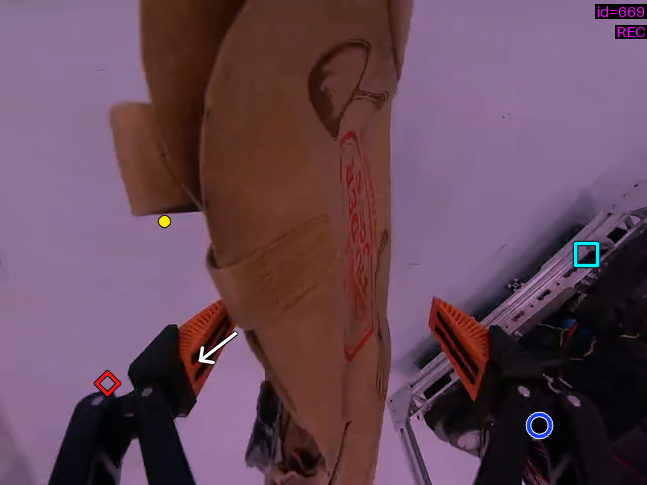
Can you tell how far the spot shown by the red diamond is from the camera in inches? 19.0 inches.
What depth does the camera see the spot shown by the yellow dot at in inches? 14.6 inches.
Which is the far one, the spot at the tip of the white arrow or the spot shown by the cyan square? The spot shown by the cyan square.
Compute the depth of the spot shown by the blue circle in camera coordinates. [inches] 3.9 inches.
